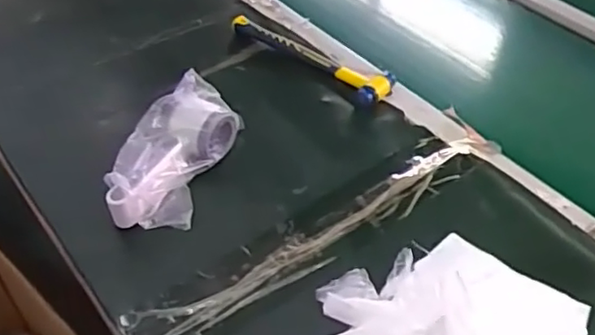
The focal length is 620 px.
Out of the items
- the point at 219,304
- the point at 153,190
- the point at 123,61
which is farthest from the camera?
the point at 123,61

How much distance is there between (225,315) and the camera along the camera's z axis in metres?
0.543

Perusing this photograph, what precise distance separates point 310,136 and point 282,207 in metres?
0.111

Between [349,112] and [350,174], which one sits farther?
[349,112]

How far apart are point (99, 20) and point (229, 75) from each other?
0.770 feet

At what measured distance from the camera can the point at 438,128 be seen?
0.723 meters

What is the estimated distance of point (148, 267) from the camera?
0.580 m

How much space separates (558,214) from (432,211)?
0.126 m

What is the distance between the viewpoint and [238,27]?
2.786ft

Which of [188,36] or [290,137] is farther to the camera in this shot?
[188,36]

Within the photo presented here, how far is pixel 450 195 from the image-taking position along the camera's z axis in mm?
633

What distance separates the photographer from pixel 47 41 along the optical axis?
33.00 inches

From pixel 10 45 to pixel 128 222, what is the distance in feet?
1.264

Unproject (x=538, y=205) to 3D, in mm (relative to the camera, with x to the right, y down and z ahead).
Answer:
(241, 38, 621)

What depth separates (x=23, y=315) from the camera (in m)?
1.118

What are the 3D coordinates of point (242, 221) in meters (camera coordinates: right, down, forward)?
(-0.055, 0.054, 0.625)

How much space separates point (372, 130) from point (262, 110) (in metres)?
0.133

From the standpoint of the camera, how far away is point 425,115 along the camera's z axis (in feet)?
2.455

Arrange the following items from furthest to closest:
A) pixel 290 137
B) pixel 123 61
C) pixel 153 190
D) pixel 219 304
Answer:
pixel 123 61
pixel 290 137
pixel 153 190
pixel 219 304

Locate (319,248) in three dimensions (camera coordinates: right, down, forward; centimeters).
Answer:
(2.1, 7.7, 59.3)

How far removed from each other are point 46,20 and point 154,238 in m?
0.451

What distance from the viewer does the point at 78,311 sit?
1.092 m

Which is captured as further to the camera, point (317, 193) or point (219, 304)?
point (317, 193)
